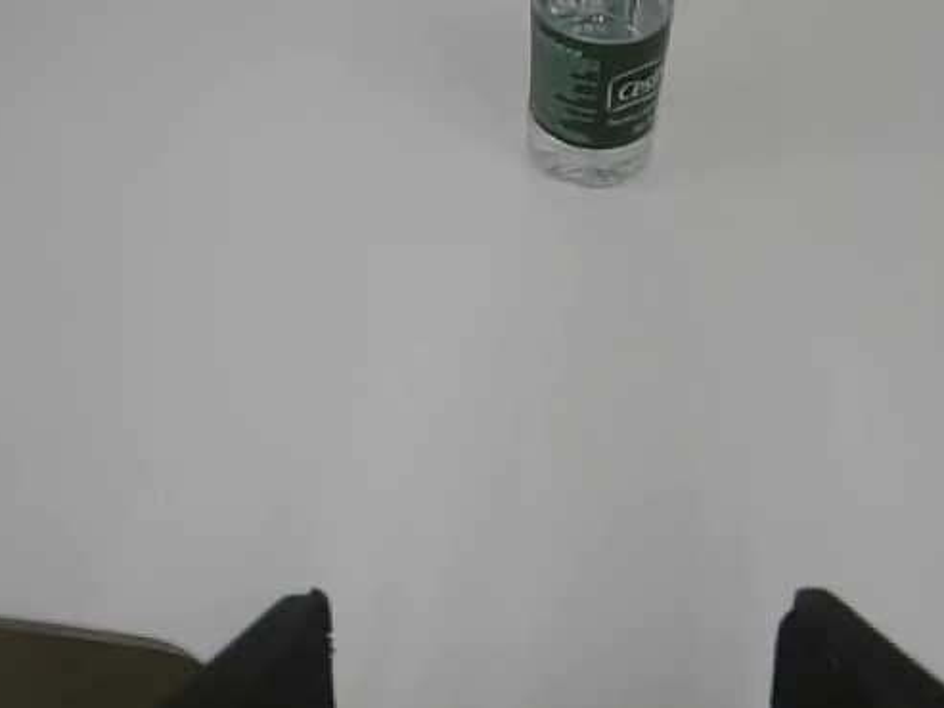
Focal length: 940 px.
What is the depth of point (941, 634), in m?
0.339
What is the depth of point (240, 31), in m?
0.475
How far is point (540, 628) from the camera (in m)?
0.335
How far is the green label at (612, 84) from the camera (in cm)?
39.7
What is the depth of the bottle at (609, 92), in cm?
40.0
